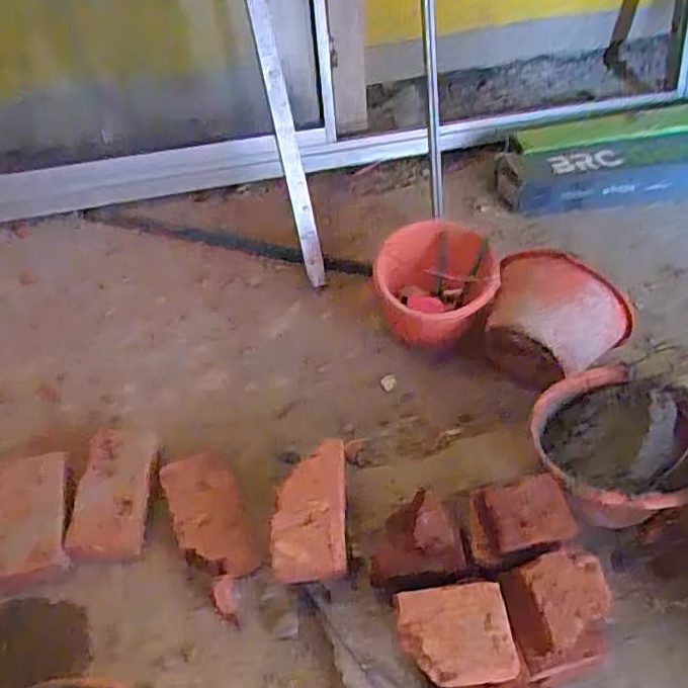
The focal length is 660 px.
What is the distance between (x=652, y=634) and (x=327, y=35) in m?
1.319

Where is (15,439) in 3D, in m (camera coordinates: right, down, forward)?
(-0.534, 0.156, 1.072)

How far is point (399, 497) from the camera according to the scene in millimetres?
994

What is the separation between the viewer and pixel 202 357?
4.004ft

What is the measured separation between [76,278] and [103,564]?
647 millimetres

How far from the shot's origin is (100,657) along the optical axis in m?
0.884

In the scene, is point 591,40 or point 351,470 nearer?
point 351,470

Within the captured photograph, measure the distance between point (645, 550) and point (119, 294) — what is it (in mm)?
1043

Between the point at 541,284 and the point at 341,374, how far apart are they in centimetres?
38.3

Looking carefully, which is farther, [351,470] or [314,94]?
[314,94]

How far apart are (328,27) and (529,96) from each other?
830 mm

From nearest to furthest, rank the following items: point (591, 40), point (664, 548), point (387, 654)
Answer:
point (387, 654), point (664, 548), point (591, 40)

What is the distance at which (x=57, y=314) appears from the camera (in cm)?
132.6

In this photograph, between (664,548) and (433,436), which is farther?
(433,436)

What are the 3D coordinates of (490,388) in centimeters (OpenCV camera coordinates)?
(25.1, 7.6, 113.2)

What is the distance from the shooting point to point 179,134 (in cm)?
158.8

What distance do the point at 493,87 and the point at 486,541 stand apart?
154.9 cm

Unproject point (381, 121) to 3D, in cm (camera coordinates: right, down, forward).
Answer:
(10.6, -62.2, 184.5)

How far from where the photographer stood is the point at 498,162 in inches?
62.66

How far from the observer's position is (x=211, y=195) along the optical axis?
1501 millimetres

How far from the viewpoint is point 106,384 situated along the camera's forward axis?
3.829 feet

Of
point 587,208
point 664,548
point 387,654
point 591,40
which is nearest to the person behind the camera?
point 387,654

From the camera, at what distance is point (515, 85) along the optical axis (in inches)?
78.64
